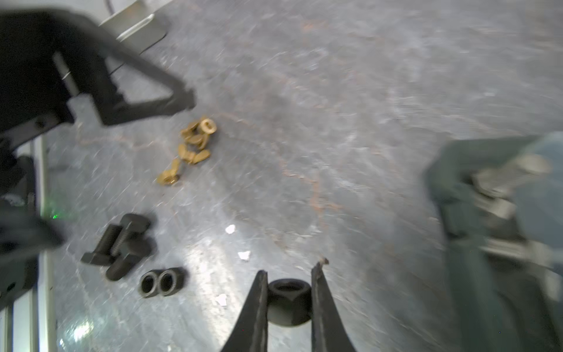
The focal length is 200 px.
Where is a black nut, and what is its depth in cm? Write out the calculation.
Pixel: (171, 277)
Opposite edges: (158, 282), (183, 282)
Size in the image = 183 - 158 = 25 px
Actual size ≈ 2.5 cm
Distance from the camera = focal length · actual size / size in the image = 200 · 2.5 / 25 = 20.0 cm
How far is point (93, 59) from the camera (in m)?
0.13
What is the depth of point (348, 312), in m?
0.17
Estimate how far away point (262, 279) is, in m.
0.09
